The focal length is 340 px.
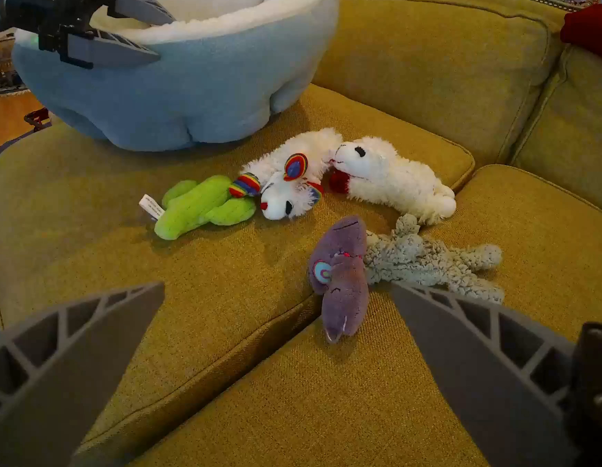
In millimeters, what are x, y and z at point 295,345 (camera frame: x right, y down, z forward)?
(-4, 97, 293)

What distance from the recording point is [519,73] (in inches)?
21.21

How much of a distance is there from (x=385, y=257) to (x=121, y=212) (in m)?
0.294

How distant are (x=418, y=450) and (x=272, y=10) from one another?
423mm

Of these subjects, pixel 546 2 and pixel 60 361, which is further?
pixel 546 2

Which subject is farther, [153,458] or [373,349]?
[373,349]

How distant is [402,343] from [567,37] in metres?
0.596

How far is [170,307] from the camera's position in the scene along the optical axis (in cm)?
30.1

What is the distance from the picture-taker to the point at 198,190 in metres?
0.351

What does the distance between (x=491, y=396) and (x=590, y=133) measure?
0.612 m

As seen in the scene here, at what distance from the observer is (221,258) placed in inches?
13.35

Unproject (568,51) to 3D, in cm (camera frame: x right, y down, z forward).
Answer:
(47.0, -30.2, 49.1)

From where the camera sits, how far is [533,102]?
0.561 m

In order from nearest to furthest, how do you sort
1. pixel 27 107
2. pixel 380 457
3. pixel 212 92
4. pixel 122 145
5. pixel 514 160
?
1. pixel 380 457
2. pixel 212 92
3. pixel 122 145
4. pixel 514 160
5. pixel 27 107

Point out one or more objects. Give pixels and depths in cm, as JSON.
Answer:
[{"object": "sofa", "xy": [321, 429], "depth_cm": 23.1}]

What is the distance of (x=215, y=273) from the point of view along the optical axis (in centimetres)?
32.8

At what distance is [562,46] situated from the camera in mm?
511

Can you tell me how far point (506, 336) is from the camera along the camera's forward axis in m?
0.072
